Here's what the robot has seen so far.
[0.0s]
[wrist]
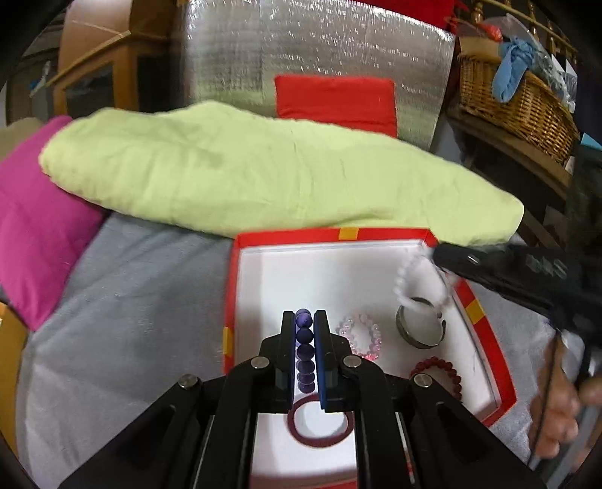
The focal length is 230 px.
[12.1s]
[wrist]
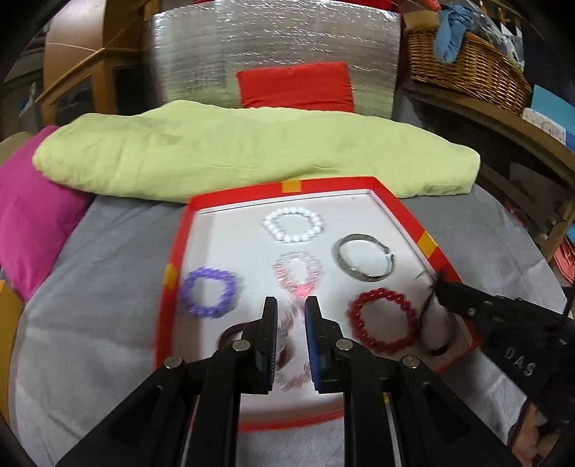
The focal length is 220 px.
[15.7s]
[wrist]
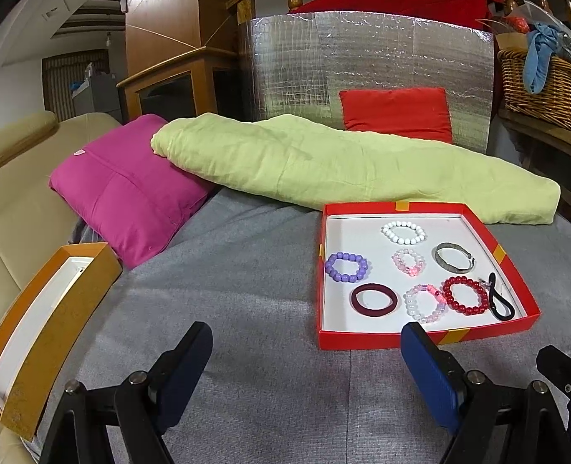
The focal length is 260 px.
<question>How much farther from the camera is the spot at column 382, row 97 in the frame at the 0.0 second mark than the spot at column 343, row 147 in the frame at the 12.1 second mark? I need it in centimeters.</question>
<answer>28.4 cm</answer>
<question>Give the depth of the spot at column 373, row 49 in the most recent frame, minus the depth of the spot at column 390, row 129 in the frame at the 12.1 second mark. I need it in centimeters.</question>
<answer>39.2 cm</answer>
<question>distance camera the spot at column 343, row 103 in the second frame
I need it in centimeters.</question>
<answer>approx. 64.4 cm</answer>
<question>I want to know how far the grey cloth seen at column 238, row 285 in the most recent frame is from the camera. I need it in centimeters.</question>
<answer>approx. 32.6 cm</answer>
